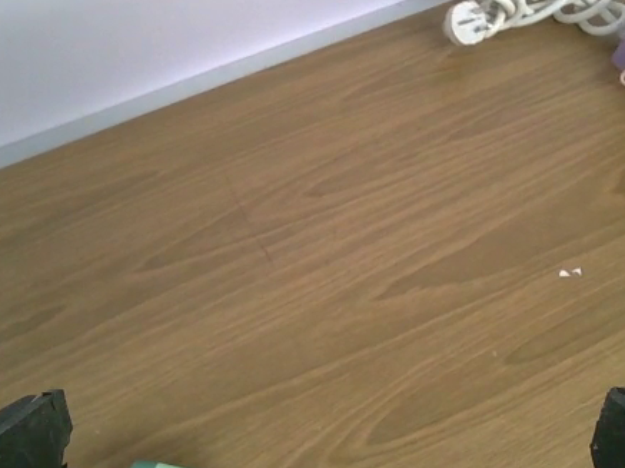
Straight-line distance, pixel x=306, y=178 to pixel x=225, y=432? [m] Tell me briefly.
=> Looks like 0.181m.
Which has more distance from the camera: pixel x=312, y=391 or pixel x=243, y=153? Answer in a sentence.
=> I think pixel x=243, y=153.
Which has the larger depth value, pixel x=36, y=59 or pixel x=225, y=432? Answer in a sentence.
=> I'd go with pixel x=36, y=59.
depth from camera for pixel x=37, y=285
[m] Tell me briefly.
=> Depth: 0.370m.
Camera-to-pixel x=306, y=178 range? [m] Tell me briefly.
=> Around 0.407m.
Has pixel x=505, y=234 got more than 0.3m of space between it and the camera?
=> yes
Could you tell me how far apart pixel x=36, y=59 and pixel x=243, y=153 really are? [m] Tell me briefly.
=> ~0.152m
